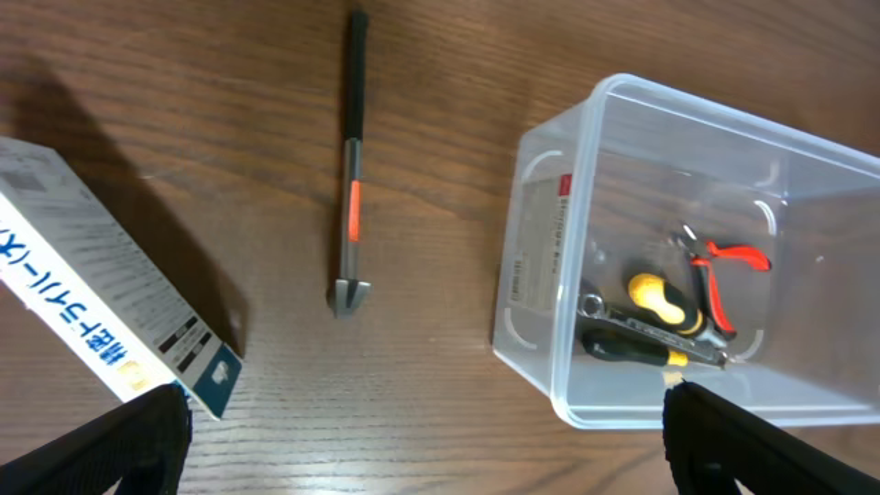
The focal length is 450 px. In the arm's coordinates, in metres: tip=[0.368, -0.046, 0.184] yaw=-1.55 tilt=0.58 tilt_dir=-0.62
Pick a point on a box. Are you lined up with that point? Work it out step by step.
Box: pixel (77, 270)
Going straight down, the gripper lands at: (325, 301)
Error right in the image ≈ -0.102 m
Error up in the image ≈ 0.024 m
Image right, in the arm's axes = (cos(yaw), sin(yaw)) = (cos(-1.55), sin(-1.55)) = (0.021, -1.000)
Image up, in the arm's axes = (-sin(yaw), cos(yaw)) = (1.000, 0.021)
Move = error right × image right + error up × image up = -0.102 × (0.021, -1.000) + 0.024 × (1.000, 0.021) = (0.022, 0.103) m
Target = tip + move = (0.368, -0.046) + (0.022, 0.103) = (0.390, 0.057) m
Length of the move = √(0.022² + 0.103²) = 0.105 m
Lined up (within 0.02 m)? 0.105 ≥ 0.02, so no
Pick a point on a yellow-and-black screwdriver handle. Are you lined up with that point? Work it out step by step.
Yellow-and-black screwdriver handle: pixel (655, 296)
Going straight down, the gripper lands at: (325, 301)
Error right in the image ≈ 0.238 m
Error up in the image ≈ -0.002 m
Image right, in the arm's axes = (cos(yaw), sin(yaw)) = (cos(-1.55), sin(-1.55)) = (0.021, -1.000)
Image up, in the arm's axes = (-sin(yaw), cos(yaw)) = (1.000, 0.021)
Move = error right × image right + error up × image up = 0.238 × (0.021, -1.000) + (-0.002) × (1.000, 0.021) = (0.003, -0.238) m
Target = tip + move = (0.368, -0.046) + (0.003, -0.238) = (0.371, -0.284) m
Length of the move = √(0.003² + (-0.238)²) = 0.238 m
Lined up (within 0.02 m)? 0.238 ≥ 0.02, so no
